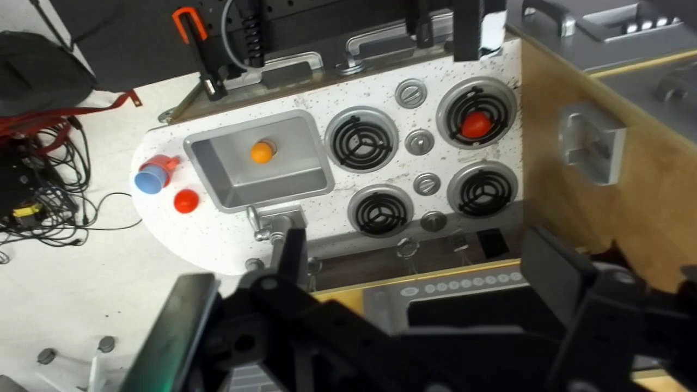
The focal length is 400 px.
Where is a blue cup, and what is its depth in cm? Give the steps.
Pixel: (151, 177)
Edge pixels: (142, 190), (161, 167)
Size in pixels = √((161 - 142)² + (190 - 167)²) = 30 px
Actual size ≈ 5.4 cm
Distance from the camera = focal length · actual size / size in pixels = 400 · 5.4 / 30 = 72.0 cm
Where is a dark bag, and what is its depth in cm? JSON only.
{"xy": [47, 80], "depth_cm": 106.9}
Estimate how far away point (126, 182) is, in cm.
145.8
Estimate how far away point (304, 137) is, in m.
0.784
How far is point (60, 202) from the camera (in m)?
1.482
